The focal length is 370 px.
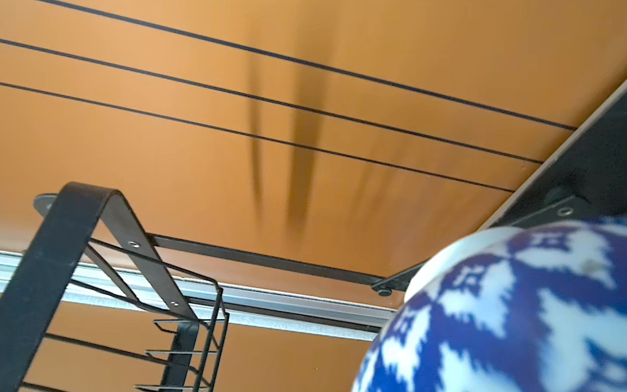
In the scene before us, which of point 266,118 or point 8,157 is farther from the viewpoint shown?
point 8,157

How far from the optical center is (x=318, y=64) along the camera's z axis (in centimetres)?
23.6

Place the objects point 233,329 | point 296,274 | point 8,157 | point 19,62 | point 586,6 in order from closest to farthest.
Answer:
point 586,6 → point 19,62 → point 8,157 → point 296,274 → point 233,329

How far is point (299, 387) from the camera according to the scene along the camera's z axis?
0.527 metres

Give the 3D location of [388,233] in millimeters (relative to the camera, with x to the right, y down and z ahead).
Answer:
(82, 39, 383)

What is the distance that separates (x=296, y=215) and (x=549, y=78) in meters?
0.245

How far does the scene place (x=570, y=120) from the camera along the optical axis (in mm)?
235

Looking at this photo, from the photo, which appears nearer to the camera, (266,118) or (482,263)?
(482,263)

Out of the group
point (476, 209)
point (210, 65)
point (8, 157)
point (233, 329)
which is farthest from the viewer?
point (233, 329)

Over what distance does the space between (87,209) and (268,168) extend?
0.594ft

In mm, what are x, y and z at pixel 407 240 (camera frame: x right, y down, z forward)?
(105, 46, 389)

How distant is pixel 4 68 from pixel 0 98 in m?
0.036

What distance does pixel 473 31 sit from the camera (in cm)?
20.2

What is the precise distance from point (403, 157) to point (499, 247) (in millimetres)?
229

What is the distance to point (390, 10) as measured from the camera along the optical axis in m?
0.203

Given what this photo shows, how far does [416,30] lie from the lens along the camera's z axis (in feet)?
0.684

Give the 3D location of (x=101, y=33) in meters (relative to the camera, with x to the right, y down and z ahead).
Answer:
(-0.126, -0.091, 0.246)

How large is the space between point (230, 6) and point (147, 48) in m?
0.066

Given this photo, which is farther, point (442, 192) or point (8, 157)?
point (8, 157)

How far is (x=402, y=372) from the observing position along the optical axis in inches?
2.42

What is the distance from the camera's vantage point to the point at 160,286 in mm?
253

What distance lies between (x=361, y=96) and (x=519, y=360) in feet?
0.721

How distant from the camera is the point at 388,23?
208 mm
